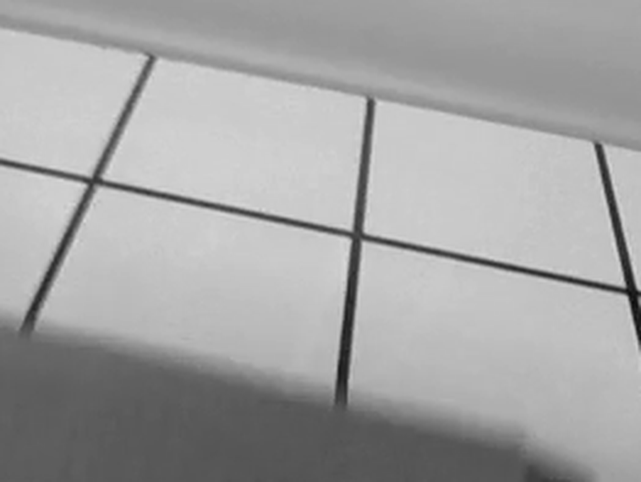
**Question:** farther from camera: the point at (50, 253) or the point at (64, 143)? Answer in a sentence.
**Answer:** For the point at (50, 253) versus the point at (64, 143), the deeper object is the point at (64, 143).

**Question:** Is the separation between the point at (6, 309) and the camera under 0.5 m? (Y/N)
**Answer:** Y

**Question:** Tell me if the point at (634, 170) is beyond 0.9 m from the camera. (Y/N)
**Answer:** N

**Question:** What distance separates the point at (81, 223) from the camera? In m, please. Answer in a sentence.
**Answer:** The distance between the camera and the point at (81, 223) comes out to 0.337 m.

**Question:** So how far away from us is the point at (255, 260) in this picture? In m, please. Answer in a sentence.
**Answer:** The distance between the camera and the point at (255, 260) comes out to 0.340 m.

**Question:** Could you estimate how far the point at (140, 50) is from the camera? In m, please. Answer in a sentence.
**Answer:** Seen from the camera, the point at (140, 50) lies at a depth of 0.463 m.

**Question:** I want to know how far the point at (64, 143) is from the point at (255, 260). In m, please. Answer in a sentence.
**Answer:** The real-world distance between the point at (64, 143) and the point at (255, 260) is approximately 0.094 m.

